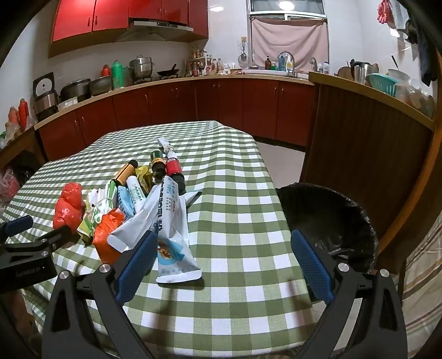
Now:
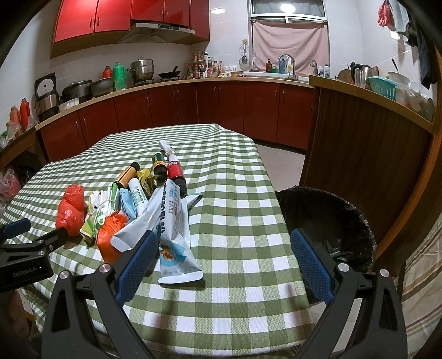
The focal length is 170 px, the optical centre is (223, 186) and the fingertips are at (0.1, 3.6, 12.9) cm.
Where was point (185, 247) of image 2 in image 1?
[184, 245]
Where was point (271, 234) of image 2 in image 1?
[272, 231]
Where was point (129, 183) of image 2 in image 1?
[127, 181]
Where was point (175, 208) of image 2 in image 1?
[172, 205]
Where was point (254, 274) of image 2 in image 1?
[255, 272]
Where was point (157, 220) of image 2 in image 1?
[154, 218]
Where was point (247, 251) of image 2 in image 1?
[247, 249]
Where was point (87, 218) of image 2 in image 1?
[84, 217]
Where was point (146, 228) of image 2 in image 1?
[143, 226]
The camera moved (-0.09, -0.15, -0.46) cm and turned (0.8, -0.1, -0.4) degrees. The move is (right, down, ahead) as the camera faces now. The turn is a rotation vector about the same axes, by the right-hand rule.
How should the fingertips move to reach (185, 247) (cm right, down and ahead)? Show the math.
Same point in image 1: (184, 245)
Lens distortion: small
With the camera's turn undone = (184, 245) rotated by (-0.8, 0.1, 0.4) degrees = (184, 247)
Disparity in x = 184 − 185 = -1 px, too small to triangulate
Depth by eye ≈ 13.7 cm
Right of the camera ≈ -3.2 cm
Down from the camera ≈ 5.2 cm
From the fingertips = (right, down, depth) − fingertips = (-3.2, 5.2, 13.7) − (0.1, 3.6, 12.9) = (-3.3, 1.6, 0.8) cm
Between the fingers? maybe
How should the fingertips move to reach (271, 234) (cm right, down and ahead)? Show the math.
Same point in image 1: (272, 231)
Lens distortion: small
With the camera's turn undone = (272, 231) rotated by (-0.8, 0.1, 0.4) degrees = (272, 234)
Disparity in x = 272 − 271 = 1 px, too small to triangulate
Depth by eye ≈ 17.1 cm
Right of the camera ≈ 5.1 cm
Down from the camera ≈ 5.1 cm
From the fingertips = (right, down, depth) − fingertips = (5.1, 5.1, 17.1) − (0.1, 3.6, 12.9) = (5.0, 1.5, 4.2) cm
Between the fingers? no
